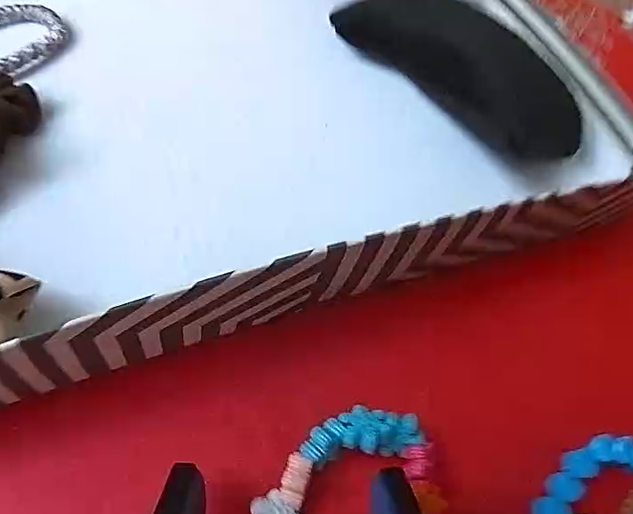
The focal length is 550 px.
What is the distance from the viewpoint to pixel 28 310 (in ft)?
0.471

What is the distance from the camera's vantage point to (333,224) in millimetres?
176

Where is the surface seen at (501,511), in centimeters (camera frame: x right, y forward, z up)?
(5.4, 13.7, -7.0)

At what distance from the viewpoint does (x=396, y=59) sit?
21.3 centimetres

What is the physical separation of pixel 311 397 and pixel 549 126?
0.125 meters

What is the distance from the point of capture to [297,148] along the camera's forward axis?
19.0 cm

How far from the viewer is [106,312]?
0.108m

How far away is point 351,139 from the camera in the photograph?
19.7 cm

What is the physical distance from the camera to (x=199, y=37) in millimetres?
216

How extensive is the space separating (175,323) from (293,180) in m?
0.075

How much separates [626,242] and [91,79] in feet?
0.727

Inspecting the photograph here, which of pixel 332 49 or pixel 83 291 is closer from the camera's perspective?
pixel 83 291

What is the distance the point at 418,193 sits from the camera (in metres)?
0.189

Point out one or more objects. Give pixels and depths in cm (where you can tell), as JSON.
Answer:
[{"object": "striped box", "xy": [204, 324], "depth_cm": 13.4}, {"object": "blue bead bracelet", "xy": [604, 510]}, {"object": "silver hair tie", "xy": [5, 39]}, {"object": "black cushion", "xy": [457, 70], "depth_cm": 19.3}]

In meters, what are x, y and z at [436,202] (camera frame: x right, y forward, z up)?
(0.041, 0.188, 0.020)

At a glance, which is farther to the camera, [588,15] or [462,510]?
[588,15]

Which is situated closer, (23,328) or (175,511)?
(175,511)

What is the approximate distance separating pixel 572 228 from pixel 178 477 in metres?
0.158
